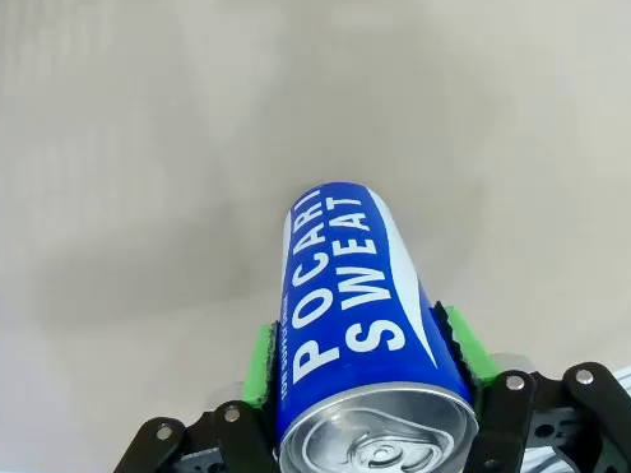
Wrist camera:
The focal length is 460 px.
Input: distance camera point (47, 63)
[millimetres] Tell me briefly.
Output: From the lens, point (47, 63) is about 178 mm away.
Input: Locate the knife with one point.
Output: I don't see the knife anywhere in the frame.
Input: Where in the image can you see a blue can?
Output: (352, 320)
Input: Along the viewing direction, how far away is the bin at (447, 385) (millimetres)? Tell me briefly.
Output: I don't see any bin in this image.
